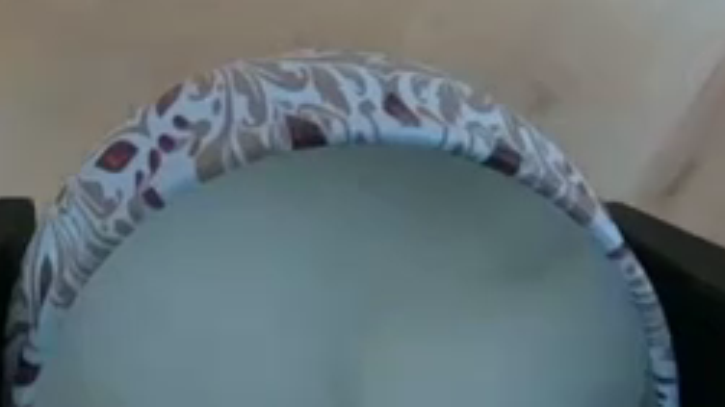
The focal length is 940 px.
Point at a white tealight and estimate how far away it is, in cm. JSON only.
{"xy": [339, 396], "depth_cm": 7.9}
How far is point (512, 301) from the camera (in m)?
0.081
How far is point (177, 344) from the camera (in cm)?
7.8
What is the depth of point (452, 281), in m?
0.080
